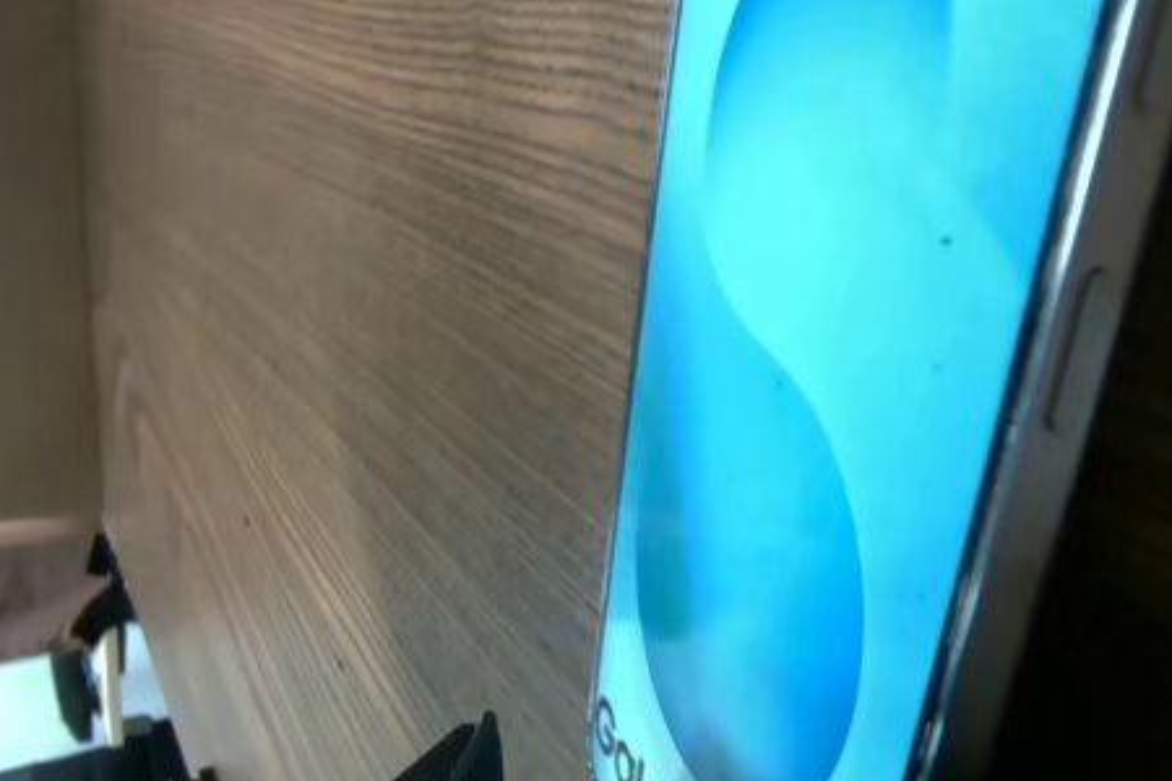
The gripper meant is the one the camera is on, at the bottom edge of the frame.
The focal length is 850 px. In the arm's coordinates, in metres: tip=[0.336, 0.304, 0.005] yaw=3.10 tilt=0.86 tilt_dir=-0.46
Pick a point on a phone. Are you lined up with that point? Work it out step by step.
Phone: pixel (918, 134)
Spot straight below the gripper: (721, 754)
Error right in the image ≈ 0.024 m
Error up in the image ≈ 0.064 m
Image right, in the arm's axes = (cos(yaw), sin(yaw)) = (cos(3.10), sin(3.10)) = (-0.999, 0.042)
Image up, in the arm's axes = (-sin(yaw), cos(yaw)) = (-0.042, -0.999)
Move = error right · image right + error up · image up = 0.024 · (-0.999, 0.042) + 0.064 · (-0.042, -0.999) = (-0.027, -0.063) m
Target = tip + move = (0.336, 0.304) + (-0.027, -0.063) = (0.309, 0.241) m
Length of the move = √((-0.027)² + (-0.063)²) = 0.069 m
Lined up (within 0.02 m)? 0.069 ≥ 0.02, so no
